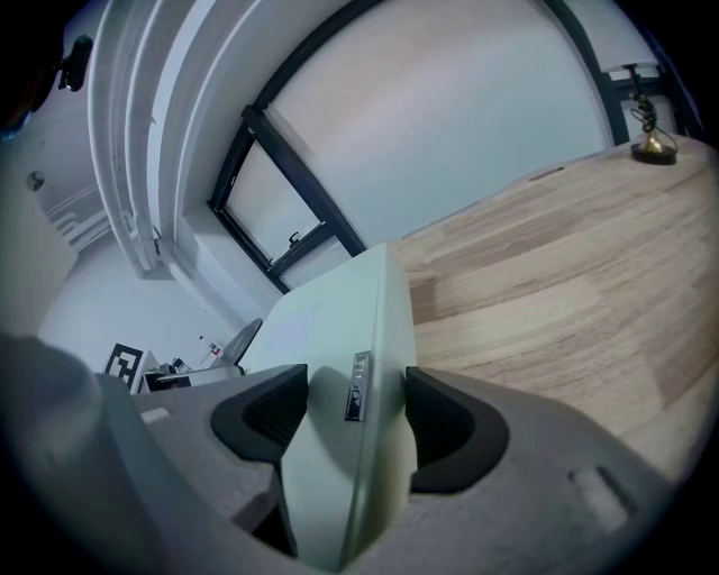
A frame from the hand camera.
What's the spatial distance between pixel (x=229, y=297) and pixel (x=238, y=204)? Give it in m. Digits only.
0.867

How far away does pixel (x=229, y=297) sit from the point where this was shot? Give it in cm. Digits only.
141.2

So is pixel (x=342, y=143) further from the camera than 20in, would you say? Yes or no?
yes

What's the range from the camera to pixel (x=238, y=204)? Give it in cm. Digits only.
107.9

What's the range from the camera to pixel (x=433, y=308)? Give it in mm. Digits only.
224

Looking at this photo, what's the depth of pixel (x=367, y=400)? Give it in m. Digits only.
0.075

